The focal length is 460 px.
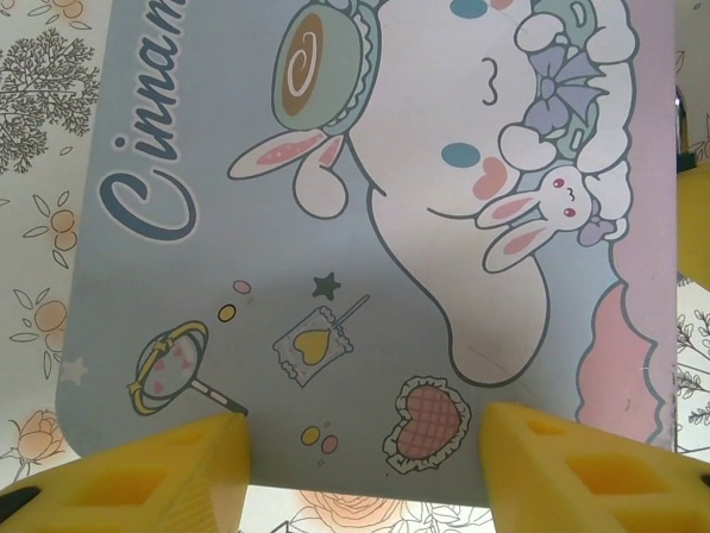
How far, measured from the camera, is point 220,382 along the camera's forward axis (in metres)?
0.096

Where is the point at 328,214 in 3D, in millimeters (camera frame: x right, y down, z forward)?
(-5, -11, 98)

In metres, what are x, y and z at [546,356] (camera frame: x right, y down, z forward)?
(0.039, 0.018, 0.093)

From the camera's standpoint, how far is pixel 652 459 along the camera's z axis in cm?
6.9

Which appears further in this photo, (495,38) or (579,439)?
(495,38)

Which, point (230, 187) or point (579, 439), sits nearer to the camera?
point (579, 439)

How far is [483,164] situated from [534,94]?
0.019 meters

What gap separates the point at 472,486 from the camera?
0.306 feet

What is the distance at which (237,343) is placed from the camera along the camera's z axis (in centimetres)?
9.6

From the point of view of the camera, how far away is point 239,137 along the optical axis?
0.100 meters

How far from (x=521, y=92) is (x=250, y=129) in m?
0.059

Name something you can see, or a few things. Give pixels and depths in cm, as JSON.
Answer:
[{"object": "tin", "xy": [211, 155], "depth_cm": 10.0}]

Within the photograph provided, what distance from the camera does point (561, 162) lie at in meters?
0.096

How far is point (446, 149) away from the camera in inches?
3.86

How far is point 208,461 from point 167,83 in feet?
0.262

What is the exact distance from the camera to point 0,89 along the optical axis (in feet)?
0.621

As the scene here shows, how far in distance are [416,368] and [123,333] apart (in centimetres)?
6.2
